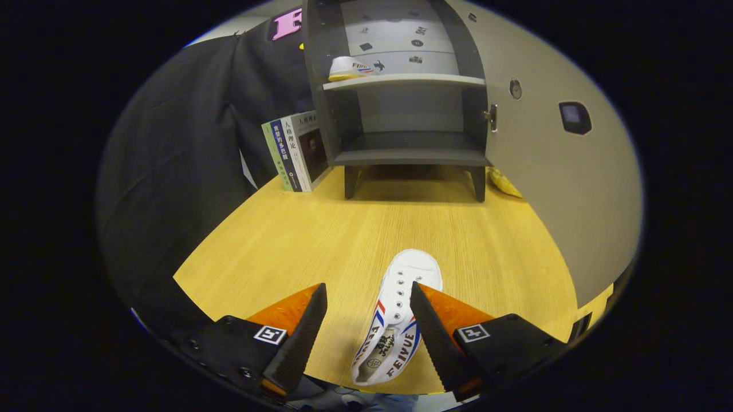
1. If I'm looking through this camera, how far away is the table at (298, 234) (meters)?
About 0.367 m.
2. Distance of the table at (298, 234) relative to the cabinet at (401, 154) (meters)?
About 0.284 m.
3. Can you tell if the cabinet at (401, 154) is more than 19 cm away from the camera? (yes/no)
Yes.
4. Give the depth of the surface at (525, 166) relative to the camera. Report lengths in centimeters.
About 17.5 cm.
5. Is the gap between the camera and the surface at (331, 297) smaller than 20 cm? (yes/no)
No.
